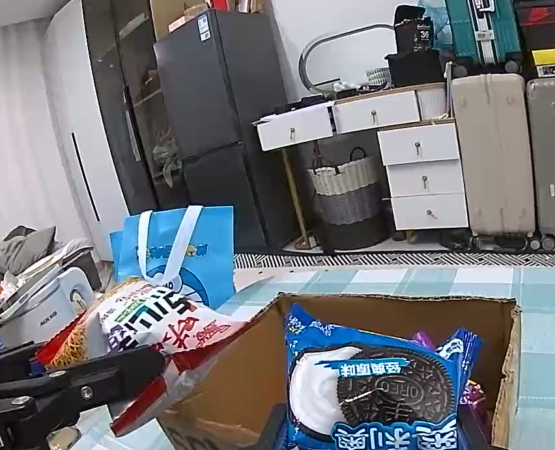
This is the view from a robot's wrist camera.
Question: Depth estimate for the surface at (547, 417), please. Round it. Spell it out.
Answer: Twenty-two centimetres

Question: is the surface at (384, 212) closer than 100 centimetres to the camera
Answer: No

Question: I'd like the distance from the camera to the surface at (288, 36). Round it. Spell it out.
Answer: Two hundred twenty-nine centimetres

